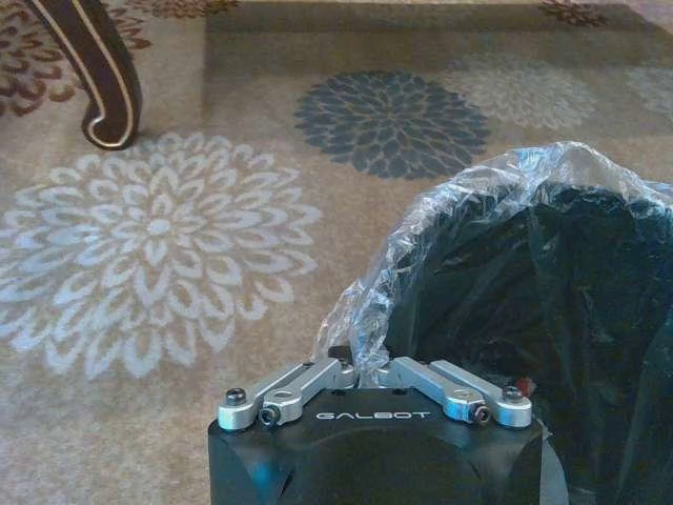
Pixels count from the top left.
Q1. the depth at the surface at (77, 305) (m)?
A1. 0.499 metres

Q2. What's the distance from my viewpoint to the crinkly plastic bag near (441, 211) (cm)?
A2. 19.8 centimetres

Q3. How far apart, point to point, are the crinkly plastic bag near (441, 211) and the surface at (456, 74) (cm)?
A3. 87.9 centimetres

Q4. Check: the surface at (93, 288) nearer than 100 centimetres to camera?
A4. Yes

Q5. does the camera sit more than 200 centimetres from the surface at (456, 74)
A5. No

